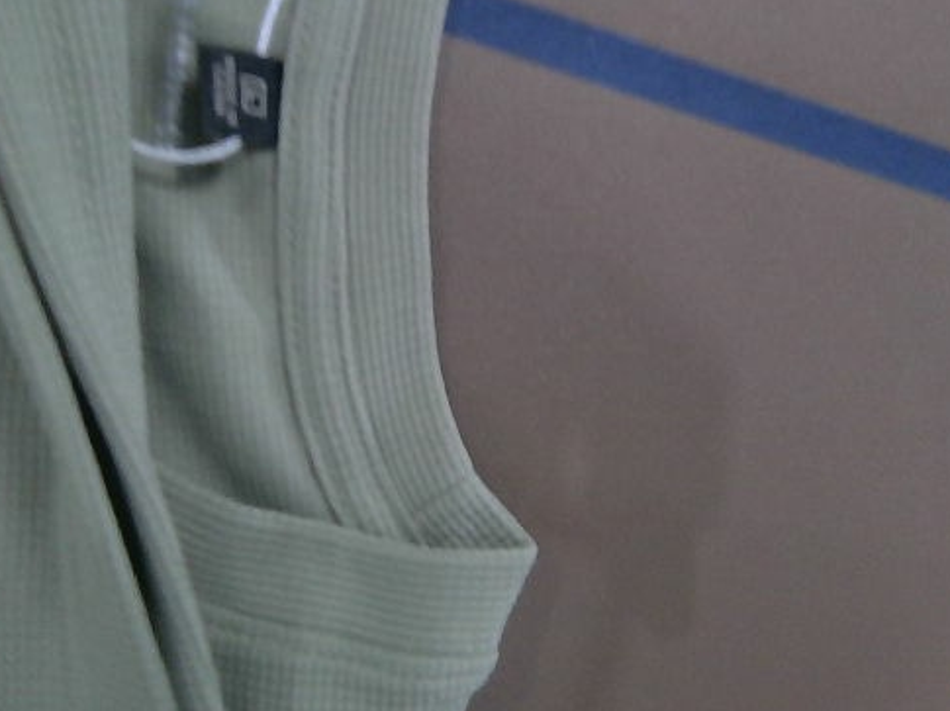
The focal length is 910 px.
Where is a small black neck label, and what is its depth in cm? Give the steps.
Location: (237, 83)
Edge pixels: (239, 51), (239, 136)
Span in the image = 136 - 51 = 85 px
Physical span ~ 1.4 cm
Depth = focal length * physical span / span in the image = 910 * 1.4 / 85 = 15.0 cm
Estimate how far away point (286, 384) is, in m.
0.160
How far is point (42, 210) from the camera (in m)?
0.147
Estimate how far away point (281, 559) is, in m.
0.161
